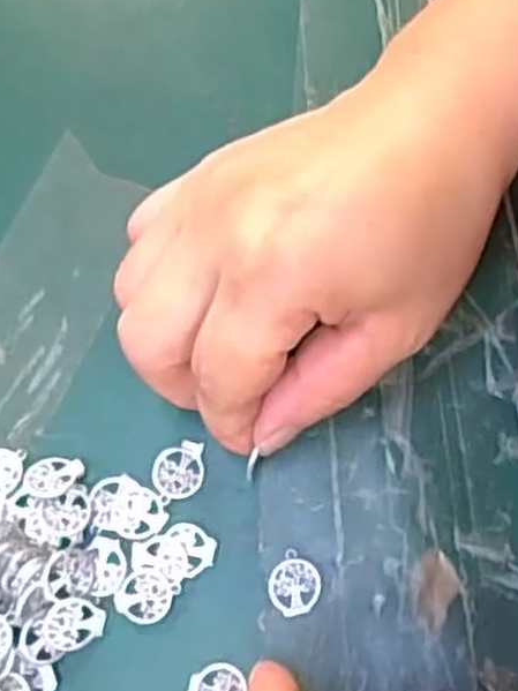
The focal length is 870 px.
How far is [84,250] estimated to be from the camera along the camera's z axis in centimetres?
29.1

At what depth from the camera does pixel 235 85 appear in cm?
30.8

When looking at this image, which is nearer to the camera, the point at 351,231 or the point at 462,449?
the point at 351,231

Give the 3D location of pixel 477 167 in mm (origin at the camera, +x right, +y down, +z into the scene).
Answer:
(56, -46, 216)

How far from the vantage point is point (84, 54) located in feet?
1.036

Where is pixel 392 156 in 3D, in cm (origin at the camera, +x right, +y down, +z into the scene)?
(3.3, -4.7, 21.0)

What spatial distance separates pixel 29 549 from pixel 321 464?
86 millimetres

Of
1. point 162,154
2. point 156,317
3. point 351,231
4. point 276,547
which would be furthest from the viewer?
point 162,154

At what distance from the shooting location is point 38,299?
289mm

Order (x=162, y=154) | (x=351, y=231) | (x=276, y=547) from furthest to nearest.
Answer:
(x=162, y=154), (x=276, y=547), (x=351, y=231)

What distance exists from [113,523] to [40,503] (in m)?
0.021

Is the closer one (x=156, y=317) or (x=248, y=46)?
(x=156, y=317)

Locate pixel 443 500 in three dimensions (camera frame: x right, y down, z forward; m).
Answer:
(0.055, 0.046, 0.257)

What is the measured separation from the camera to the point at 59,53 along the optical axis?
12.41 inches

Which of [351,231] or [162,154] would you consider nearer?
[351,231]

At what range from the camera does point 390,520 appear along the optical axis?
0.256 metres

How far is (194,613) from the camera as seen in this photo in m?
0.256

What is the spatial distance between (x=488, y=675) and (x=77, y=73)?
0.781 ft

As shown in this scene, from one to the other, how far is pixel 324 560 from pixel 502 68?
14.7 centimetres

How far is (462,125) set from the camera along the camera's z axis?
215 millimetres

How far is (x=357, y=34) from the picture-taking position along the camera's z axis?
306 mm

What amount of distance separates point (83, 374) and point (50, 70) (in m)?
0.113
